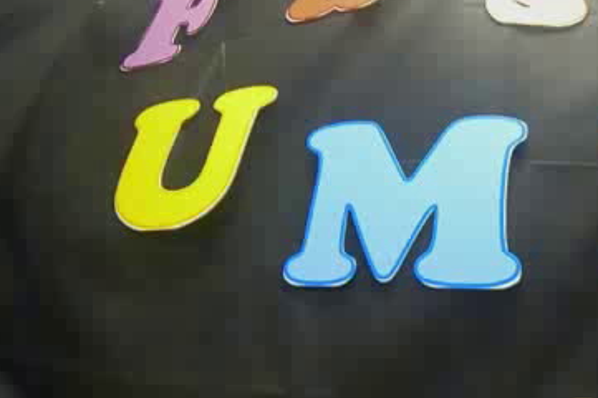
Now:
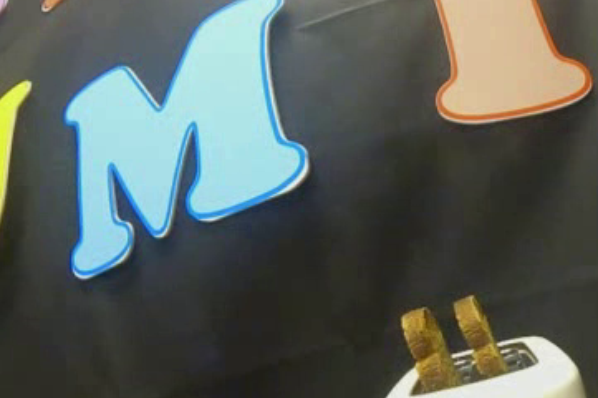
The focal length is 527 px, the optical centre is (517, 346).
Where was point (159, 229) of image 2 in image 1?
[383, 275]
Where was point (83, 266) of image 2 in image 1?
[295, 274]
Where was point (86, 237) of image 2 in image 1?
[306, 253]
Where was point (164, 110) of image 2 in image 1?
[410, 182]
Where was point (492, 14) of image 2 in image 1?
out of view
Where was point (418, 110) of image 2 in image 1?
[597, 258]
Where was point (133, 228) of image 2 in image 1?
[357, 264]
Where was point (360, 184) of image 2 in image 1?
[546, 299]
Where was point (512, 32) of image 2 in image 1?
out of view
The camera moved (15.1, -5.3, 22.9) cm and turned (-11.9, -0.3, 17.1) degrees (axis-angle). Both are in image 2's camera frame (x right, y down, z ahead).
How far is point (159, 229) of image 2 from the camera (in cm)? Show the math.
In image 1: (383, 275)
Lens distortion: too large to triangulate
Estimated depth ≈ 46.7 cm
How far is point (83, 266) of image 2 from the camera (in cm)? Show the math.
In image 1: (295, 274)
Lens distortion: too large to triangulate
Estimated depth ≈ 46.9 cm
